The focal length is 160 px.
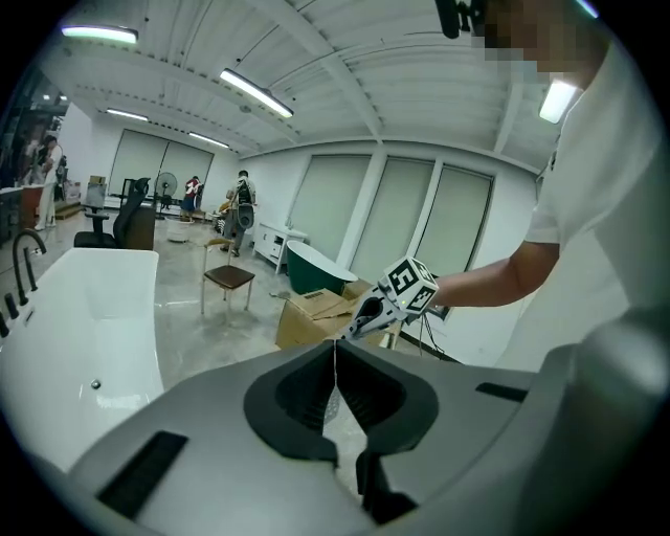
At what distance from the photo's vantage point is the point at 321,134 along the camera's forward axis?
8.565 ft

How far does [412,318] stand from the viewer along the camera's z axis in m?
0.287

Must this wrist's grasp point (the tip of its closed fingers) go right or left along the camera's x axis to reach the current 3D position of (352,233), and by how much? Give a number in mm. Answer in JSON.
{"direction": "right", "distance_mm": 276}

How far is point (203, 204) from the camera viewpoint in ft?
14.237

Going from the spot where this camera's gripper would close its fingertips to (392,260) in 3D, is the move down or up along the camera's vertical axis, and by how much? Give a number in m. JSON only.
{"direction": "up", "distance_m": 0.148}

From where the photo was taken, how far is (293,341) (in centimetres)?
114.4

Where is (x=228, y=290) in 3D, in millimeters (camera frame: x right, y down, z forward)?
(-842, 193, 1116)

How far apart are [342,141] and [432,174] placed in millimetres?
1812

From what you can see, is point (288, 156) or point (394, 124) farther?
point (288, 156)

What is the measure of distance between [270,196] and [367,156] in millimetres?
2531

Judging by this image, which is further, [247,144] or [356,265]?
[247,144]

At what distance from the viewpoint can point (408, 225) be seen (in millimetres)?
2174

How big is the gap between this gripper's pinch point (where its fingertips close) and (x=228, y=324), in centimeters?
152.0

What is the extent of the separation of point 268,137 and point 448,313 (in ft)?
17.715

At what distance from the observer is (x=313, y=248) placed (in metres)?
2.762

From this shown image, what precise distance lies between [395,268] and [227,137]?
5.470m

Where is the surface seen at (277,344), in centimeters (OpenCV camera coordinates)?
(-49.1, 68.4, 124.7)

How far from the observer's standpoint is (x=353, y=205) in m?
2.609

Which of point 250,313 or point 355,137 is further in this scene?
point 355,137

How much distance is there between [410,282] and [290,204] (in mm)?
3515

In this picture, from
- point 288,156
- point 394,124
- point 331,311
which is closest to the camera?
point 331,311

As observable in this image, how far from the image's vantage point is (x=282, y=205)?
343.2 centimetres

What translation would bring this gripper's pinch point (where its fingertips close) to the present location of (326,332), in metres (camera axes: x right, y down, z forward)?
(-0.062, 0.375, 0.868)

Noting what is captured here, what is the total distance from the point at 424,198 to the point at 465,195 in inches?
23.35

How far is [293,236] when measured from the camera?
278.2 cm

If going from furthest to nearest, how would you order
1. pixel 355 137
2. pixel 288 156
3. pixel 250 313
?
pixel 288 156 → pixel 355 137 → pixel 250 313

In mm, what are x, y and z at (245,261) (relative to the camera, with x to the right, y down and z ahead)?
(-1691, -98, 2774)
